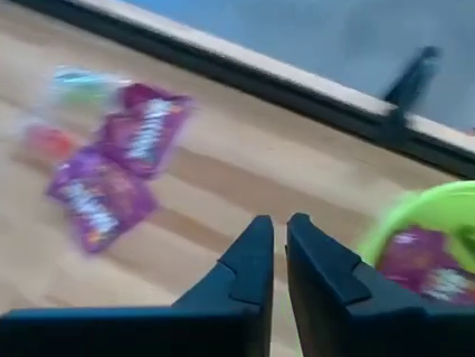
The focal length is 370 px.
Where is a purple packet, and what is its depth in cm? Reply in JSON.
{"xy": [106, 199], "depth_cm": 30.7}
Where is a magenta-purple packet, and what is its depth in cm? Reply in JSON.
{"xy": [139, 133], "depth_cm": 32.2}
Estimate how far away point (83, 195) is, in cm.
30.3
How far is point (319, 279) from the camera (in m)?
0.071
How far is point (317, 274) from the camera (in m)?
0.072
